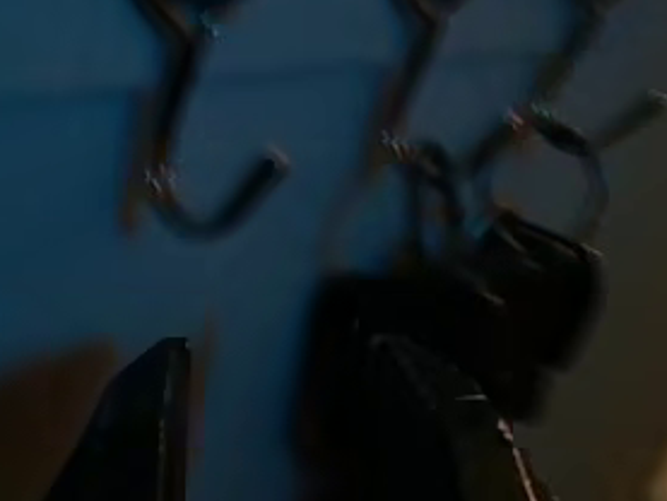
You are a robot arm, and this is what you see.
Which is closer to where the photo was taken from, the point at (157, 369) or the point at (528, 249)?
The point at (157, 369).
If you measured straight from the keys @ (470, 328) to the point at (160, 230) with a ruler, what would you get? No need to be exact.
0.06 m.
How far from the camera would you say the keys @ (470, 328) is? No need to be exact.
0.15 m.
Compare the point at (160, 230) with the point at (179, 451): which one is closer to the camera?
The point at (179, 451).
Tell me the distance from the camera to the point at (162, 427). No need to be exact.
0.09 m.
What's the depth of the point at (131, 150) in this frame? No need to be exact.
0.11 m.
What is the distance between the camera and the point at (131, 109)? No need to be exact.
0.10 m.
